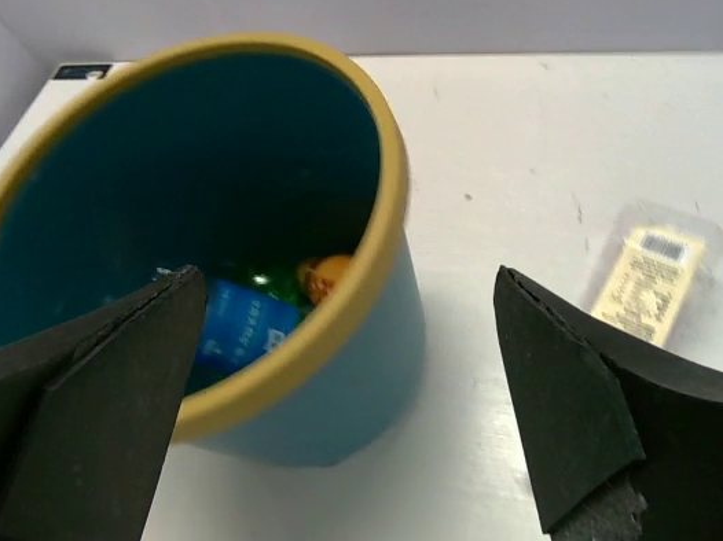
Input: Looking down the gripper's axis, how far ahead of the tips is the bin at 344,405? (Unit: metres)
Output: 0.039 metres in the pointing direction.
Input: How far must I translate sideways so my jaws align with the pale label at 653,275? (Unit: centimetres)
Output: About 21.4 centimetres to the right.
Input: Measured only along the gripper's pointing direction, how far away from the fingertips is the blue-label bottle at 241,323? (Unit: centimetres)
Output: 10.1 centimetres ahead.
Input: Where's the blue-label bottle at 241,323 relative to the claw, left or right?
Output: Confirmed: left.
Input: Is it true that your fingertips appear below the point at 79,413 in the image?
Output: No.
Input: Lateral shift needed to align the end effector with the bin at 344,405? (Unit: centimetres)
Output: Probably 1.1 centimetres to the left.
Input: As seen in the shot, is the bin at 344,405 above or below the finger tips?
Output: The bin at 344,405 appears below the finger tips in the shot.
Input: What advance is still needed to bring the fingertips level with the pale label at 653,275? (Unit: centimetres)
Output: 13.8 centimetres or so.
